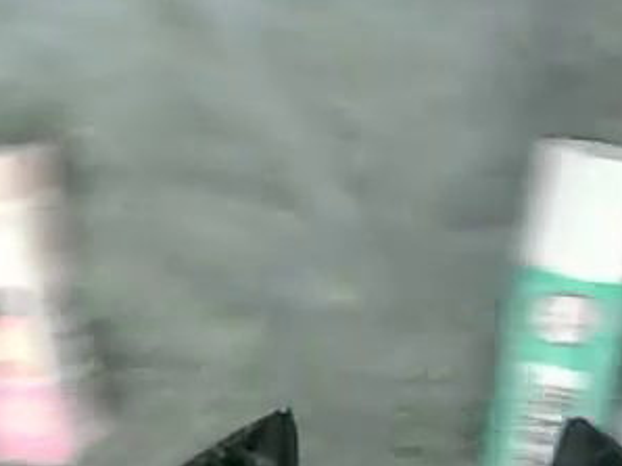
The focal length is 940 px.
The green-and-white glue stick at <568, 339> and the small pink-and-white stick at <3, 310> sit about 104mm from each other.
The depth of the small pink-and-white stick at <3, 310> is 173mm.
In camera coordinates, the surface at <67, 132> has a depth of 181mm.
